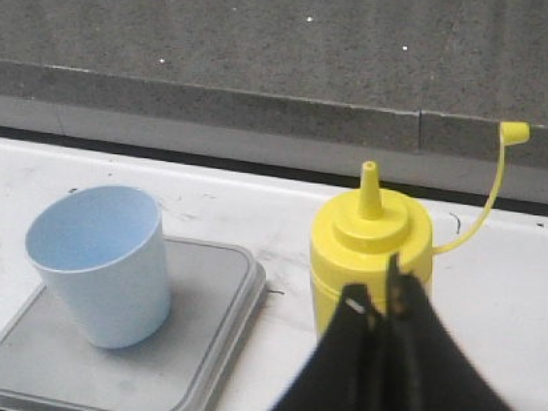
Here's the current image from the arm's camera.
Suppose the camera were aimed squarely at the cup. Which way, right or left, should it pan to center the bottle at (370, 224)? Right.
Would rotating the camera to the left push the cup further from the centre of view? No.
